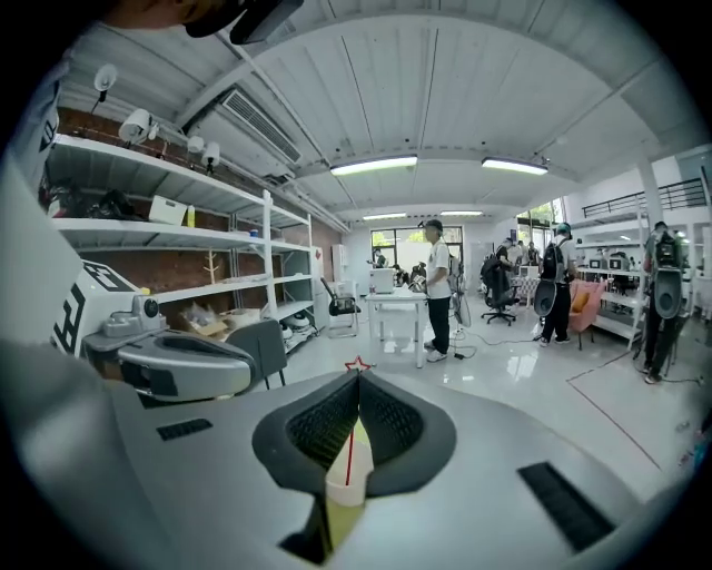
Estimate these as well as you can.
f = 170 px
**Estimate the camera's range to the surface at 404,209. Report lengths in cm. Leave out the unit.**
465

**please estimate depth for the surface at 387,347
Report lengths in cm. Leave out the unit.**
236

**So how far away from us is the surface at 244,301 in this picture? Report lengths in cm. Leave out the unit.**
205

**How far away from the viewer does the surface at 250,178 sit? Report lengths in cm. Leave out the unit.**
205

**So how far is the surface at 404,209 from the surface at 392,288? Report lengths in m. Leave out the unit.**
3.76

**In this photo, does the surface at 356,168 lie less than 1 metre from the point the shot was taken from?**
no

